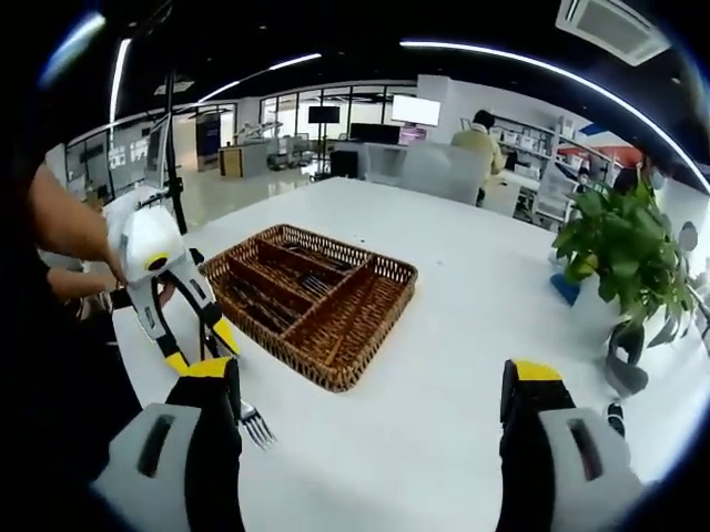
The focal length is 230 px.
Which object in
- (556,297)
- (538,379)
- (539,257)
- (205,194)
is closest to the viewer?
(538,379)

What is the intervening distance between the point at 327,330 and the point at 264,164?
217.25 inches

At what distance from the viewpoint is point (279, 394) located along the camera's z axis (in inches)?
9.56

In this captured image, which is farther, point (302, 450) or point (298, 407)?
point (298, 407)

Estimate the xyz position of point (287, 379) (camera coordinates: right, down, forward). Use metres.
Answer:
(-0.105, 0.159, 0.264)

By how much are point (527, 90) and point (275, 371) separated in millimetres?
5253

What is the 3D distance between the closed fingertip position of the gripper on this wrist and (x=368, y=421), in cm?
16.8

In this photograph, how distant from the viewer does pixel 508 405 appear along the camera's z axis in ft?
0.228

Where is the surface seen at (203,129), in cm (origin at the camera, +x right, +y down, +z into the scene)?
(-455.8, -359.5, 454.8)

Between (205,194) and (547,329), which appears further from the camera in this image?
(205,194)

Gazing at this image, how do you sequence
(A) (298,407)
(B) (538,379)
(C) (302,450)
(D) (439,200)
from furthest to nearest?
(D) (439,200), (A) (298,407), (C) (302,450), (B) (538,379)

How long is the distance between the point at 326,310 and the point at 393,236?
38.1 centimetres

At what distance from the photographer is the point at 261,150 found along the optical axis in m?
4.519

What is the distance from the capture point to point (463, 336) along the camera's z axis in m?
0.362

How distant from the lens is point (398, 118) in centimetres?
260.0

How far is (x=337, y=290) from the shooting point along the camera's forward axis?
0.365m

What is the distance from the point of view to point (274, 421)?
20.7 centimetres

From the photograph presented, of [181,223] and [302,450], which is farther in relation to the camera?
[181,223]

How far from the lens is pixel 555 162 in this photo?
3.064 m

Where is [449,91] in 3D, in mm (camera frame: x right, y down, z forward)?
(1689, -3456, 3714)

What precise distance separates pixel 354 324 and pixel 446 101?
508.5 centimetres

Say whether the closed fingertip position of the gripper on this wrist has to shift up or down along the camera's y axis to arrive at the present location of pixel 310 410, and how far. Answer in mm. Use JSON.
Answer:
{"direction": "down", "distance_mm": 126}

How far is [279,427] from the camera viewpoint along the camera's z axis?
20.2 cm

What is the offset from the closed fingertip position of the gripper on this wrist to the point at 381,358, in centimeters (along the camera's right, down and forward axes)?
(0.7, 8.8, 18.5)

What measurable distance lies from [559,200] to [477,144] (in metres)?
1.173

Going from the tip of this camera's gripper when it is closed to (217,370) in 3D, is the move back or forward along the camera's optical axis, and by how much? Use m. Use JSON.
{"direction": "back", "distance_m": 0.050}

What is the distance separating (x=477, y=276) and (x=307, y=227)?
18.94 inches
